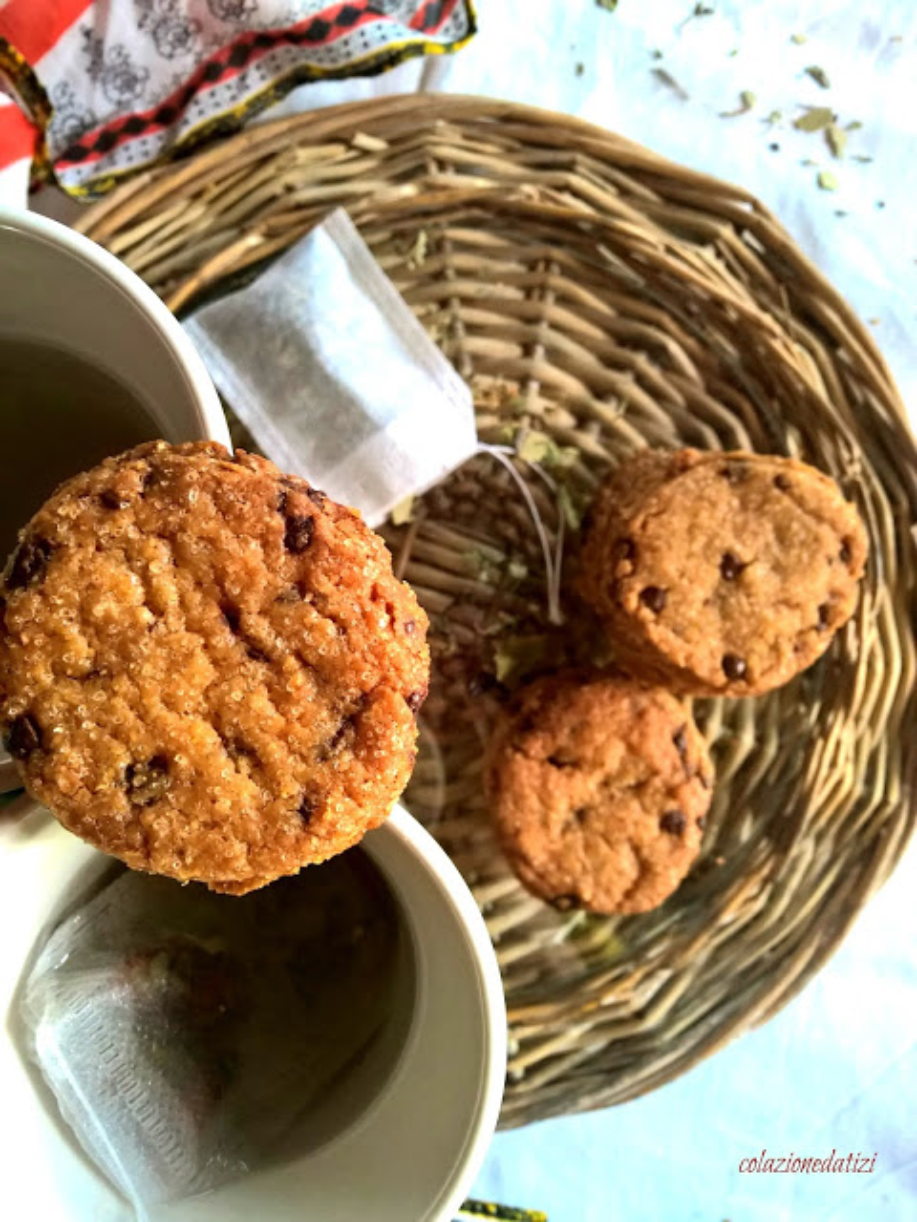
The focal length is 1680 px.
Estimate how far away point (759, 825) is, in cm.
37.6
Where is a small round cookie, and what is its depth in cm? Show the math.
Pixel: (719, 566)
Edges: (581, 562), (860, 573)
Size in pixels = sqrt((860 - 581)**2 + (573 - 562)**2) = 279 px
Real size ~ 5.8 cm
Distance from the camera = focal length * real size / size in pixels = 1680 * 5.8 / 279 = 34.9 cm
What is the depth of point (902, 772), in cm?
38.0
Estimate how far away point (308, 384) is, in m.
0.349
